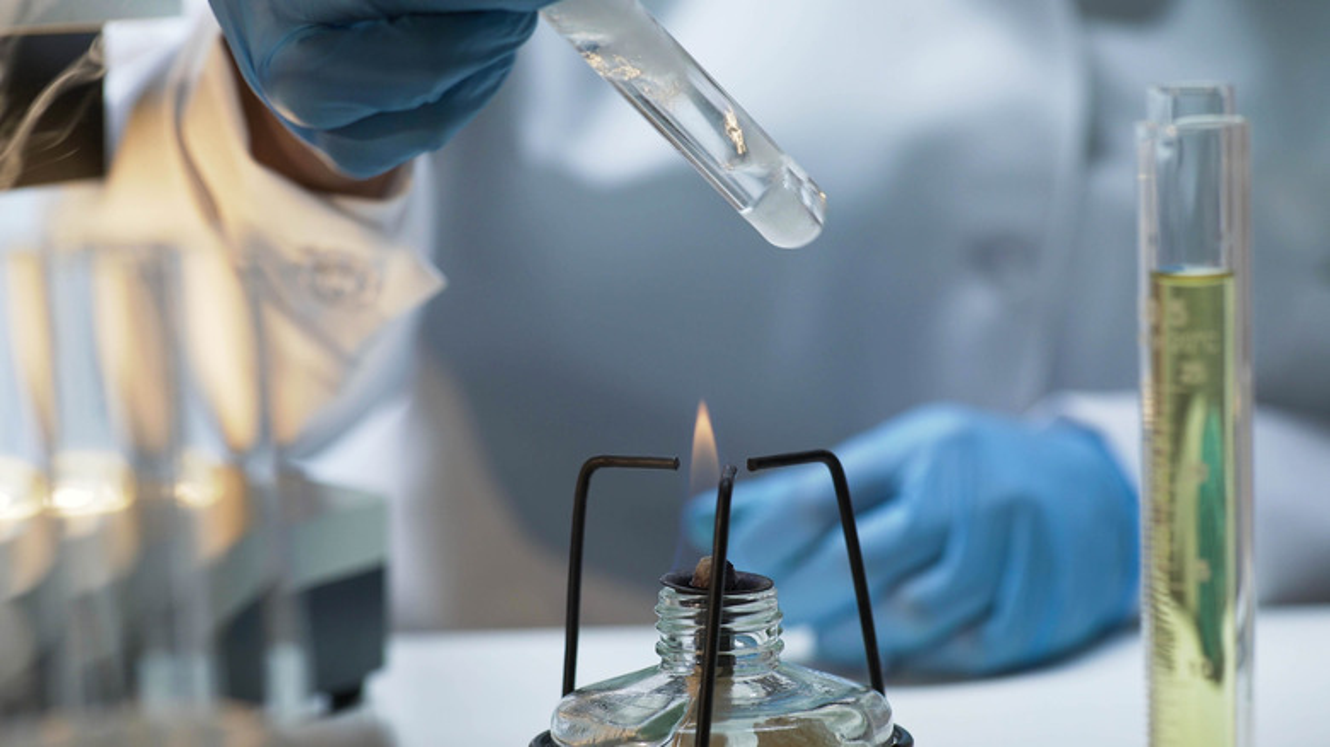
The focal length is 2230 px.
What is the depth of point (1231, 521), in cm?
54.9
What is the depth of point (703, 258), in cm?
98.1
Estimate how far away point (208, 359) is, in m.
0.776
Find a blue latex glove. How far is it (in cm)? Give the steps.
Location: (948, 543)
Endpoints: (689, 536), (1136, 543)
Apparent size = √((1136 - 689)² + (543 - 536)²) = 447 px
Physical size ≈ 15.9 cm
Distance = focal length · physical size / apparent size = 2230 · 15.9 / 447 = 79.3 cm
